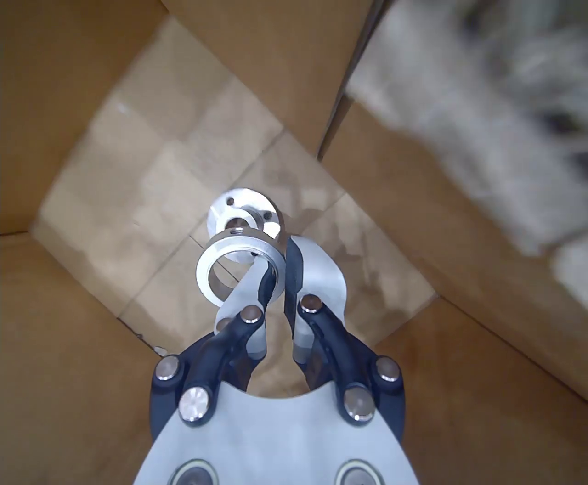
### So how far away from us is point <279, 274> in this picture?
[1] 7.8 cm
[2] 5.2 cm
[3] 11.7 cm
3

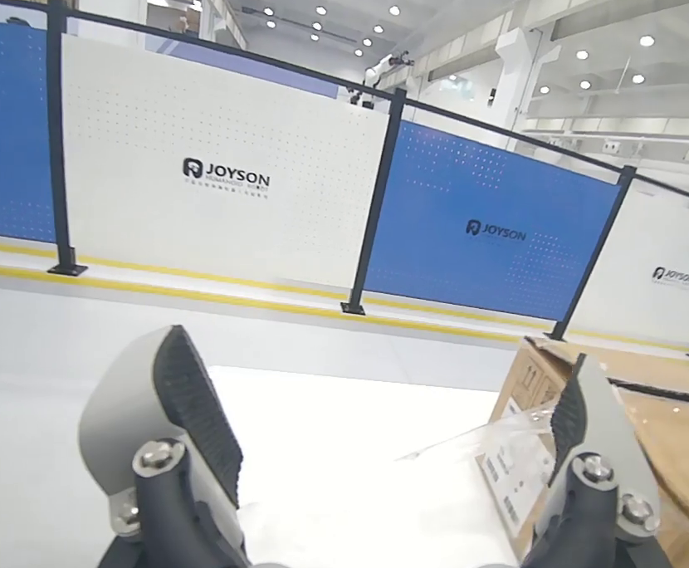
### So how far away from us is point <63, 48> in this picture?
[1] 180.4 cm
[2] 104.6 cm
1

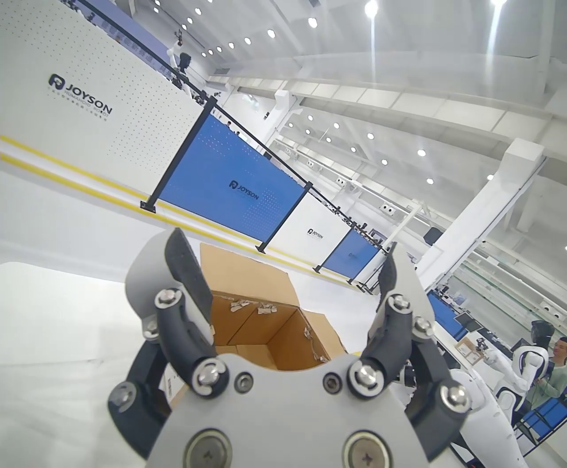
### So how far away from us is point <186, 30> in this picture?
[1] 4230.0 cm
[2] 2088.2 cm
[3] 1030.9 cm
3

